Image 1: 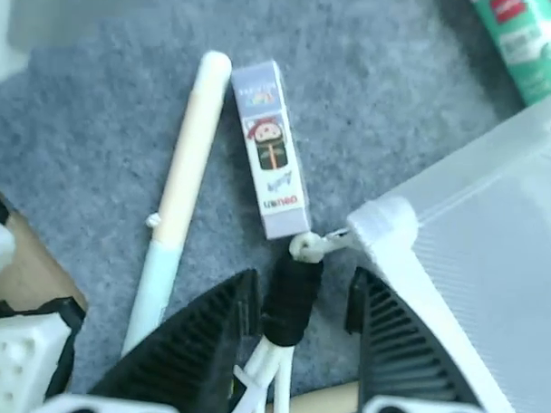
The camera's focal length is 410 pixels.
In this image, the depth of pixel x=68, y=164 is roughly 6in.
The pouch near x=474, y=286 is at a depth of 6in.
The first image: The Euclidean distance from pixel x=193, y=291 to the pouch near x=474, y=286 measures 4in.
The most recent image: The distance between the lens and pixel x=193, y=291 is 6in.
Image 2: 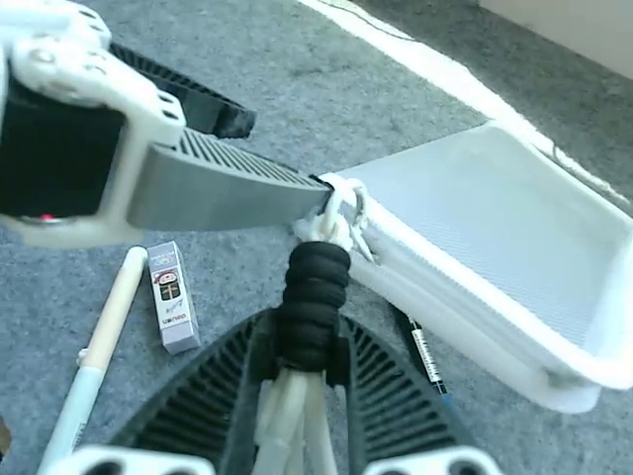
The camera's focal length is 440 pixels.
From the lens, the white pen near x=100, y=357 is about 9in away.
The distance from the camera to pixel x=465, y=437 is 3in.
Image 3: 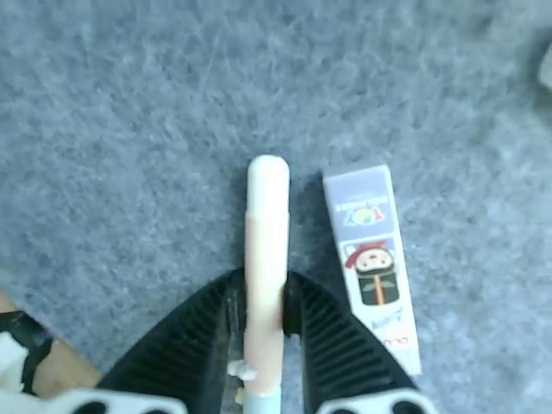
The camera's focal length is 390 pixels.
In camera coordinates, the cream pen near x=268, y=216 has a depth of 4in.
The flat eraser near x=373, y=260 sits 4in from the camera.
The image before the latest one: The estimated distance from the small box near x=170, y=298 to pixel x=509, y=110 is 12in.
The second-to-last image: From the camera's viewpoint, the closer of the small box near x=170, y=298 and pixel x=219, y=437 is pixel x=219, y=437.
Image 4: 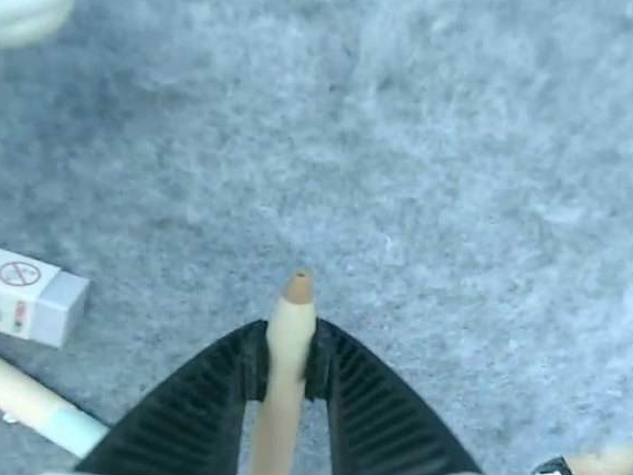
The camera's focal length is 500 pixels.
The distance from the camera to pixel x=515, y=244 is 6in.
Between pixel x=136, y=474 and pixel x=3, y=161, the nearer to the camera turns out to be pixel x=136, y=474.
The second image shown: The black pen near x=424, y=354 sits 9in from the camera.
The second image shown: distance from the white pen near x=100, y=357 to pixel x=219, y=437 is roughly 6in
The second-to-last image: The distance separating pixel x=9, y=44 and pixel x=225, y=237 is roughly 3in.
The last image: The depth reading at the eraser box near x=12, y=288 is 5in.
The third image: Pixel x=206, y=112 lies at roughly 4in from the camera.
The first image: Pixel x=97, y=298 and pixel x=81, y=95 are 3in apart.
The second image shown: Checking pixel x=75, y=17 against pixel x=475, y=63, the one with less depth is pixel x=75, y=17.
